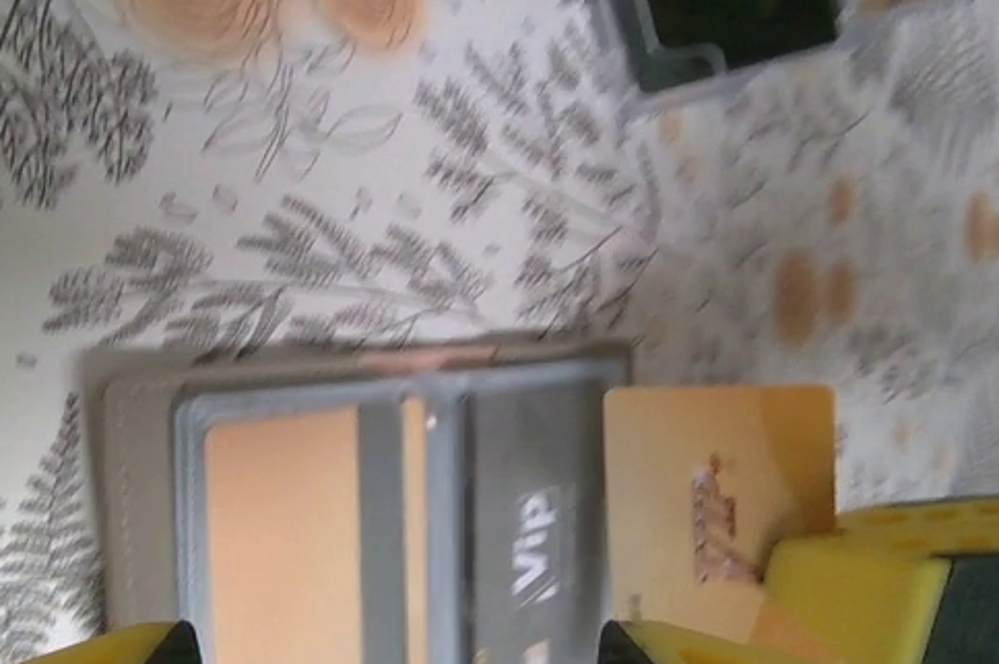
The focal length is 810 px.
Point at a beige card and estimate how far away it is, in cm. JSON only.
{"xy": [719, 471], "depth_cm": 20.1}
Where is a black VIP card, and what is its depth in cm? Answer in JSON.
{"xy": [531, 440], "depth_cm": 20.7}
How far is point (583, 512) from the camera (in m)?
0.223
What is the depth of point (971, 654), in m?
0.163
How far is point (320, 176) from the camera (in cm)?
17.4
